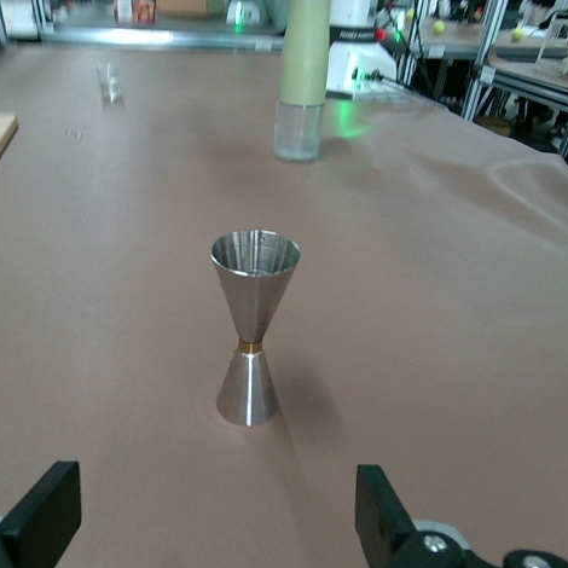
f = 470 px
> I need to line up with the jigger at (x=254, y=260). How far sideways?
Should be 13 millimetres to the right.
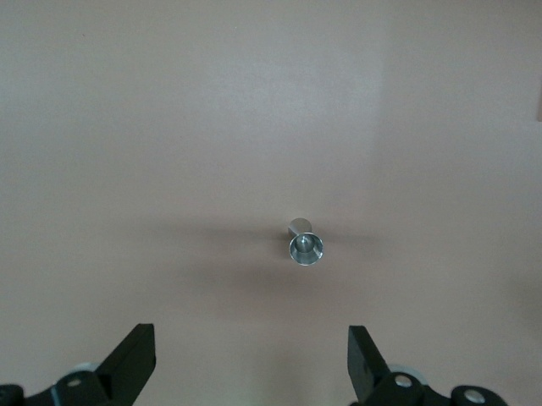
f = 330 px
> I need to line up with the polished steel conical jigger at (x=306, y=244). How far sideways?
Should be 58 millimetres to the right.
